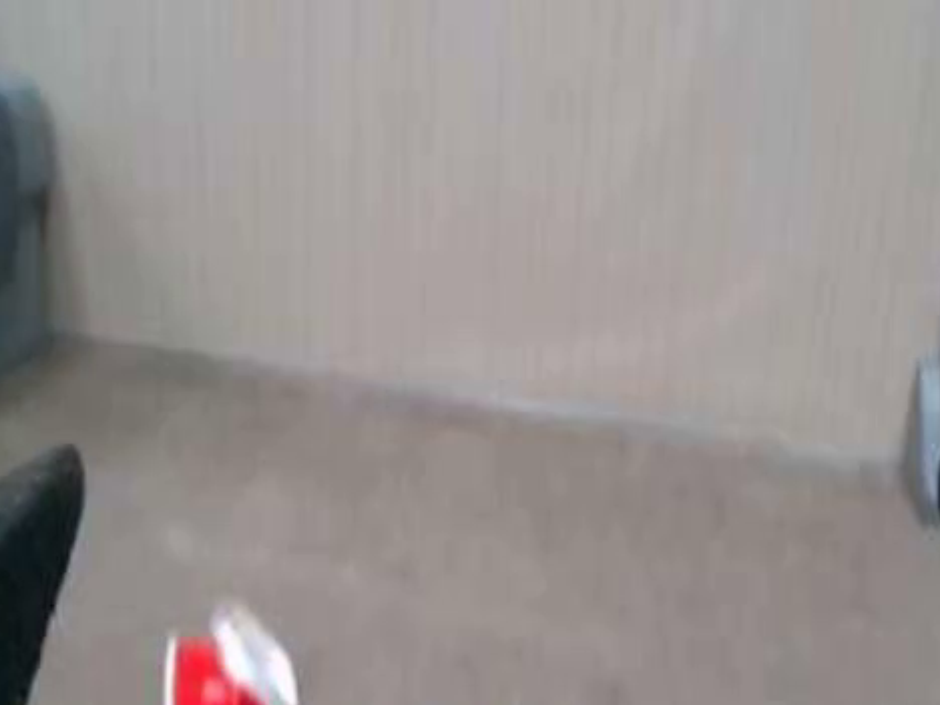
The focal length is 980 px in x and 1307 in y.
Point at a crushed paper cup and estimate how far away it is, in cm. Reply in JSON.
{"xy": [227, 677], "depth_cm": 75.8}
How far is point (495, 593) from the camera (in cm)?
93.9
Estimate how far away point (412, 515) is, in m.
1.060
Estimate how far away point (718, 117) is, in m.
1.154
